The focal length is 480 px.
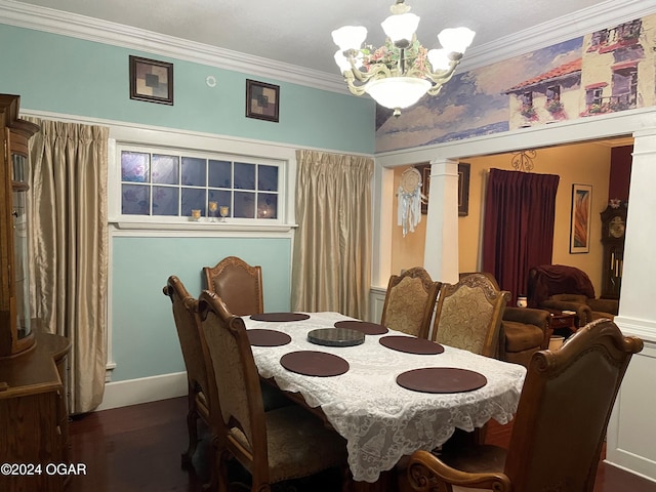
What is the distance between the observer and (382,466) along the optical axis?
5.41 feet

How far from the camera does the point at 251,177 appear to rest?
13.4 feet

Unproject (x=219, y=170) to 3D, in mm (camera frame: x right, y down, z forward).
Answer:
(-890, -620, 3918)

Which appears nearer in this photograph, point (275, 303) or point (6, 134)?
point (6, 134)

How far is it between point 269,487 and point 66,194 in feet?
7.87

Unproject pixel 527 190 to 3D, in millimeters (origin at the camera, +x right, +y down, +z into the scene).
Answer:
(2304, -646, 5504)

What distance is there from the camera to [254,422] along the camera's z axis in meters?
1.74

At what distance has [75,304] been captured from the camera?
319 cm

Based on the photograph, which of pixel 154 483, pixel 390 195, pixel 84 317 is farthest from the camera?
pixel 390 195

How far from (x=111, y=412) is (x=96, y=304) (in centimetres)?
78

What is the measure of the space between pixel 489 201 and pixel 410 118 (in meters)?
1.63

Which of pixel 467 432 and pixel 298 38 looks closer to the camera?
pixel 467 432

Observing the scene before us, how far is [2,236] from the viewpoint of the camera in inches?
84.5

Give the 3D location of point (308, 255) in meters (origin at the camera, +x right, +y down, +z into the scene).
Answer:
(-0.18, 0.09, 4.20)

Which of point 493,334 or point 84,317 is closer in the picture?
point 493,334

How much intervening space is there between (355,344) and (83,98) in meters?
2.47

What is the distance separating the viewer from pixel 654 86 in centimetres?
263

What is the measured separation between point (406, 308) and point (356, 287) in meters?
1.27

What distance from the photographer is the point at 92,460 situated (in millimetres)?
2666

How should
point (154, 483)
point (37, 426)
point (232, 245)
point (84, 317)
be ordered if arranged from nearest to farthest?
point (37, 426)
point (154, 483)
point (84, 317)
point (232, 245)

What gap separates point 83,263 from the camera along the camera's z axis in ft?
10.5

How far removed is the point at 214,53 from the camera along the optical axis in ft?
12.0

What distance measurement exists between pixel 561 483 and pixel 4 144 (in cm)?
253
